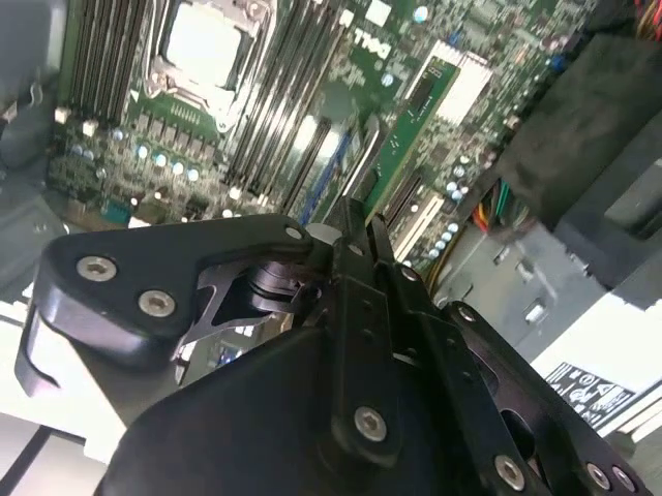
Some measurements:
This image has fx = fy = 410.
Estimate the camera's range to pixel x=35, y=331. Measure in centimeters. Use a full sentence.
Seen from the camera, pixel x=35, y=331 lies at a depth of 7.4 cm.

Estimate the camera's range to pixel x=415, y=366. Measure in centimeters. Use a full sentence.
Seen from the camera, pixel x=415, y=366 lies at a depth of 9.6 cm.

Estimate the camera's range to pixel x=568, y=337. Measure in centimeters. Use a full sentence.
Seen from the camera, pixel x=568, y=337 lies at a depth of 20.7 cm.

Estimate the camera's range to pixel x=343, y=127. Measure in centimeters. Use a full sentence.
Seen from the camera, pixel x=343, y=127 lies at a depth of 30.2 cm.

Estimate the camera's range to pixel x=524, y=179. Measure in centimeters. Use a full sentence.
Seen from the camera, pixel x=524, y=179 lies at a depth of 24.6 cm.

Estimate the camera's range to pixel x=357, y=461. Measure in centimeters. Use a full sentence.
Seen from the camera, pixel x=357, y=461 lies at a depth of 6.0 cm.

